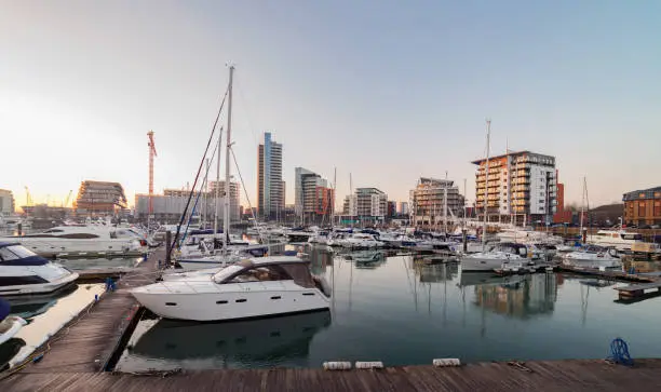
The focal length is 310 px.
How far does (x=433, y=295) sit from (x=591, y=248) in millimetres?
30329

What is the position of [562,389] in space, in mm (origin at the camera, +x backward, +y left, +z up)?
(-7840, -5838, -4872)

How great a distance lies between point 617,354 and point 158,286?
58.1 feet

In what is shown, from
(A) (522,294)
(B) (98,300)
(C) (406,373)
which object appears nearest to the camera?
(C) (406,373)

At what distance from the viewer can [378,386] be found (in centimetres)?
779

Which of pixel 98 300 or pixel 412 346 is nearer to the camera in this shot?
pixel 412 346

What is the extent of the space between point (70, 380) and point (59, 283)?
15566 mm

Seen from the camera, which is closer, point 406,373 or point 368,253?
point 406,373

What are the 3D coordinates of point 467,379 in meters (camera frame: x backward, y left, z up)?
(-8.25, -3.62, -4.87)

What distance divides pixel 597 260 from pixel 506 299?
2016 cm

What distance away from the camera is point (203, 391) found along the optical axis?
7410 millimetres

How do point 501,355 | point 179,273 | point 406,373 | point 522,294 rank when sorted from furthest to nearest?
point 522,294, point 179,273, point 501,355, point 406,373

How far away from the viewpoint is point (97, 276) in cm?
2361

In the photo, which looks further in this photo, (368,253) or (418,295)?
(368,253)

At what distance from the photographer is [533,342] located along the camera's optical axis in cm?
1408

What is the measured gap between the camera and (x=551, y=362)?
946 cm

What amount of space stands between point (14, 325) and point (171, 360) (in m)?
5.81

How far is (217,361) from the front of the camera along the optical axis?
11617 mm

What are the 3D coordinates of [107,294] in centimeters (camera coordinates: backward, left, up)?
(-1677, 1202, -530)

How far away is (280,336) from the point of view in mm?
13992

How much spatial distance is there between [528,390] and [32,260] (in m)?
25.8

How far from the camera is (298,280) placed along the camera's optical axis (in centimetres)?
1612

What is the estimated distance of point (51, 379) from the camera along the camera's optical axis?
305 inches
